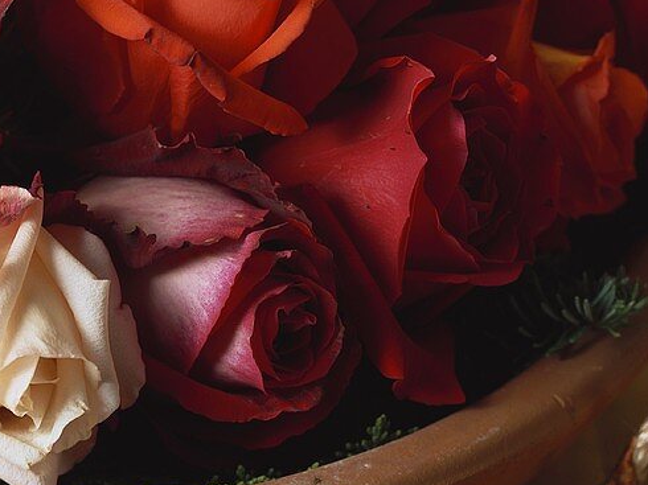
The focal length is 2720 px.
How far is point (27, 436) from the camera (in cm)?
42.8
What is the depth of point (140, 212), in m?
0.448
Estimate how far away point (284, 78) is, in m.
0.454
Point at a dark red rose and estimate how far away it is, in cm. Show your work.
Pixel: (421, 196)
Endpoints: (406, 395), (435, 36)
Size in pixels = sqrt((435 - 406)^2 + (395 - 36)^2) = 360 px
Real size: about 6.1 cm
Distance from the camera = focal length * real size / size in pixels = 2720 * 6.1 / 360 = 46.1 cm
